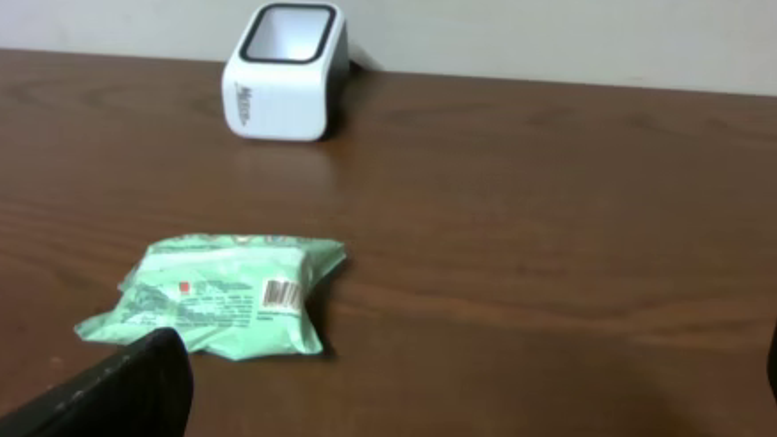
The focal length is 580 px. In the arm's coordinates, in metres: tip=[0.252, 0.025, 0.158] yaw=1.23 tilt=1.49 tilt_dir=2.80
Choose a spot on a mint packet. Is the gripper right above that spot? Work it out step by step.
Mint packet: pixel (217, 286)
Spot straight below the gripper: below the image
Gap right in the image ~ -0.129 m
Gap up in the image ~ 0.164 m
Image right, in the arm's axes = (cos(yaw), sin(yaw)) = (cos(1.23), sin(1.23)) = (0.334, 0.942)
Image up, in the arm's axes = (-sin(yaw), cos(yaw)) = (-0.942, 0.334)
Move = gap right * image right + gap up * image up = -0.129 * (0.334, 0.942) + 0.164 * (-0.942, 0.334) = (-0.198, -0.067) m
Goal = tip + move = (0.252, 0.025) + (-0.198, -0.067) = (0.054, -0.042) m
Length of the move = sqrt((-0.198)**2 + (-0.067)**2) = 0.209 m
Lined up (within 0.02 m)? 0.209 >= 0.02, so no
